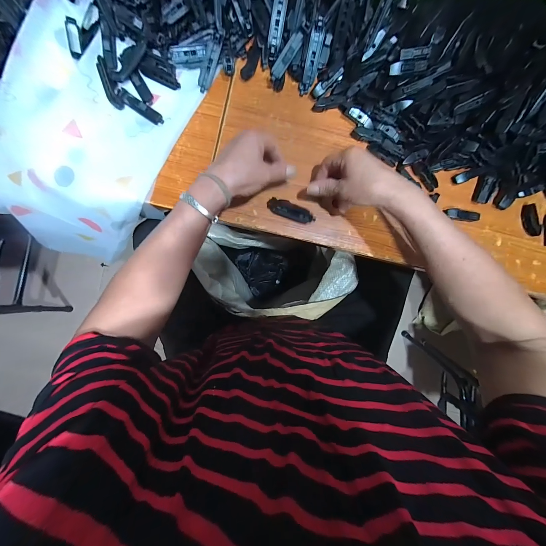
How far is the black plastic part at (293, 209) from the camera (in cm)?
37.9
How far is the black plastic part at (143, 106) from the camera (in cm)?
36.8
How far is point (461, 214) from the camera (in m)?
0.385
